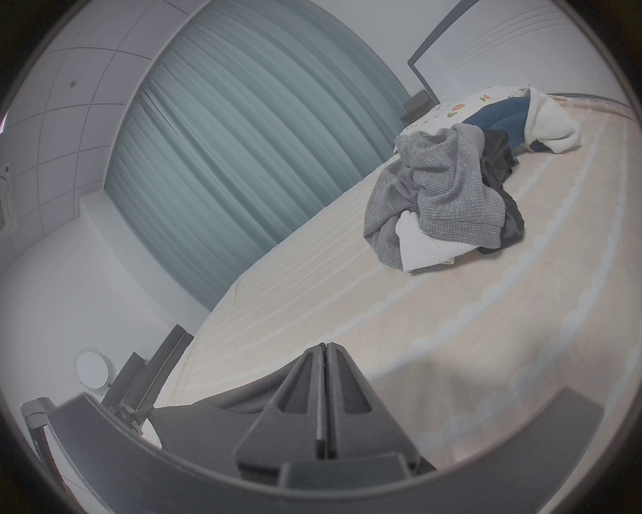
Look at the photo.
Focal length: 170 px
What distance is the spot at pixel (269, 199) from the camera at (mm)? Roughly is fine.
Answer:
1410 millimeters.
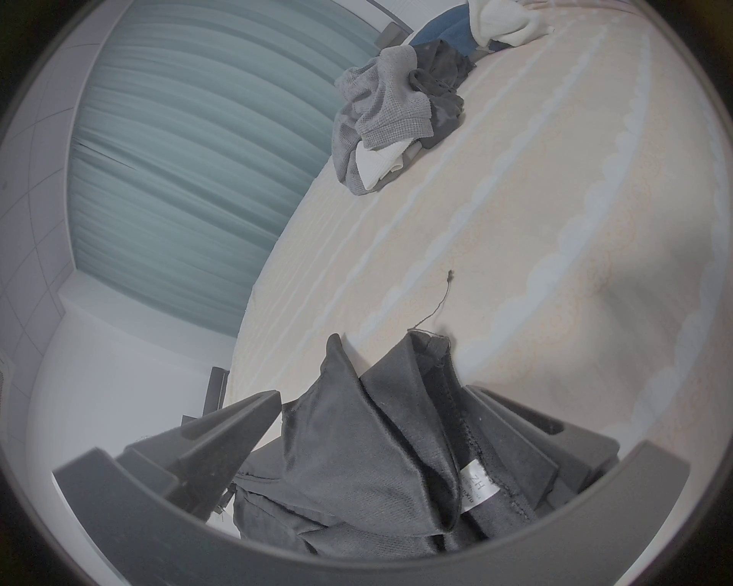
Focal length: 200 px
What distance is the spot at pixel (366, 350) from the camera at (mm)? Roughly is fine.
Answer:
166 millimeters.
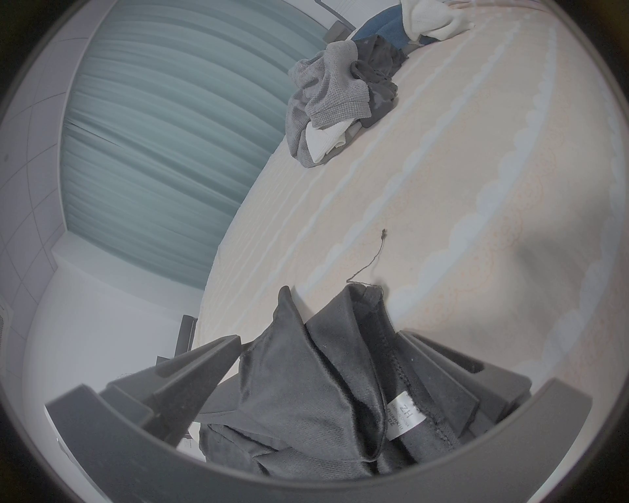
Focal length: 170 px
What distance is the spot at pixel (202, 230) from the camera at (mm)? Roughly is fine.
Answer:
1634 millimeters.
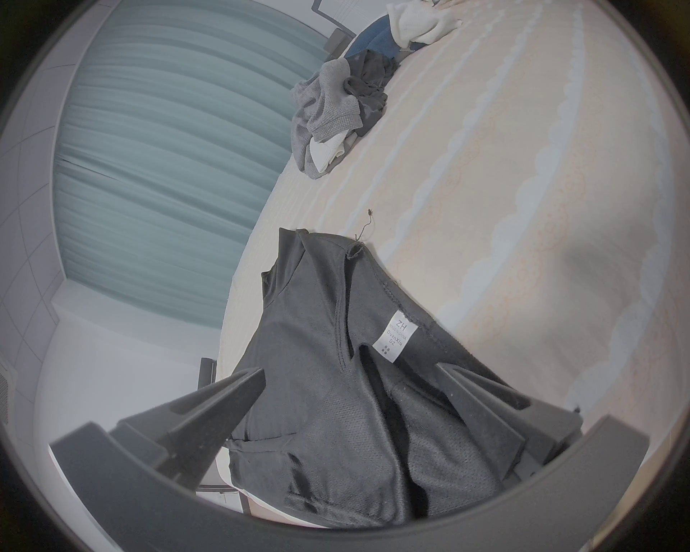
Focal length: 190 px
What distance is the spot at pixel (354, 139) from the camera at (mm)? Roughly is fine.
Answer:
278 millimeters.
